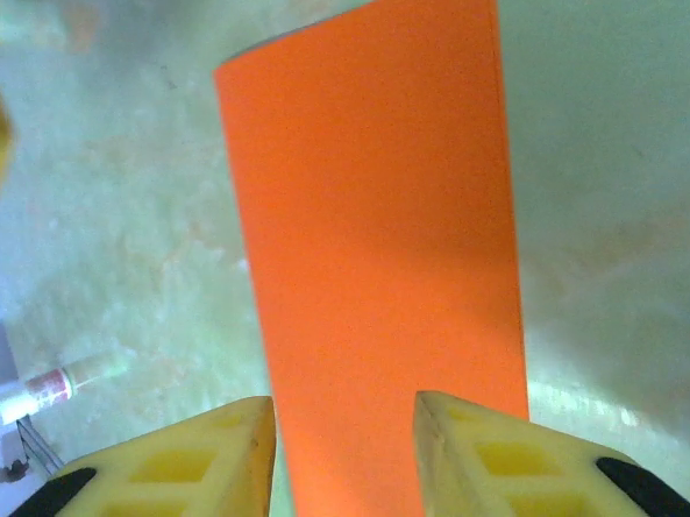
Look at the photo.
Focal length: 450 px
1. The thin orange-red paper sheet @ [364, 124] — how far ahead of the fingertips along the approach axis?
~0.055m
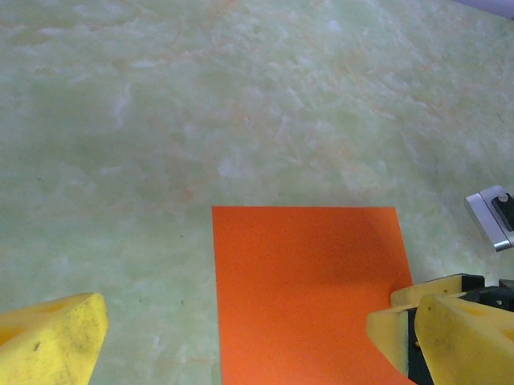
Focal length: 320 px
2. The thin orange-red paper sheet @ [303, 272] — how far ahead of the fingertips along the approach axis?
~0.133m
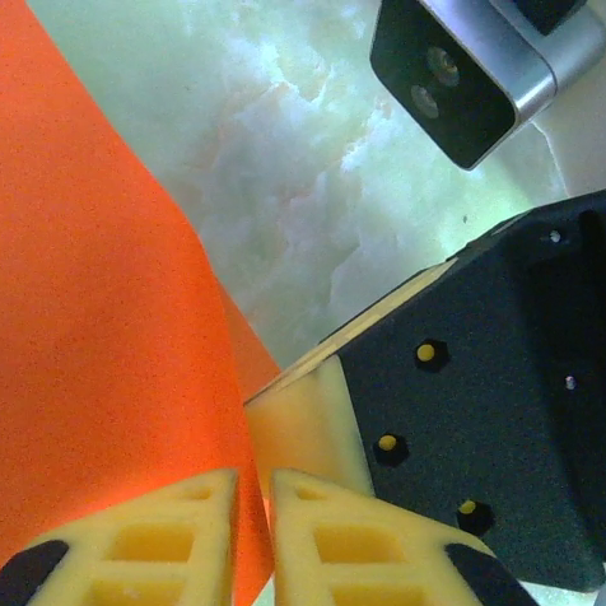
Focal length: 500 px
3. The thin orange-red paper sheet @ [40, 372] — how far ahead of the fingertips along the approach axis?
~0.025m
